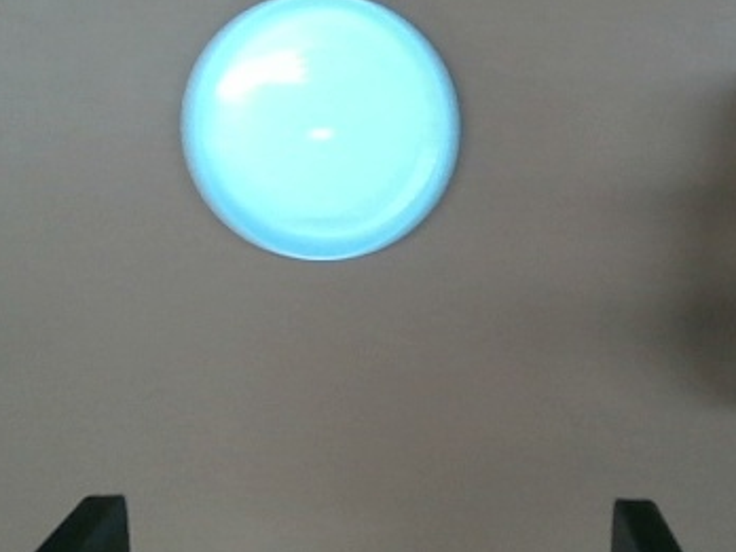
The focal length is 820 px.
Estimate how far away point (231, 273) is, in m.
0.60
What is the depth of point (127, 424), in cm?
61.9
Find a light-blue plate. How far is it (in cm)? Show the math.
Location: (322, 130)
Edge pixels: (182, 125), (457, 125)
Apparent size = 457 − 182 = 275 px
True size ≈ 19.3 cm
Depth = focal length × true size / apparent size = 820 × 19.3 / 275 = 57.5 cm
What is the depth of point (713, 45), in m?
0.58
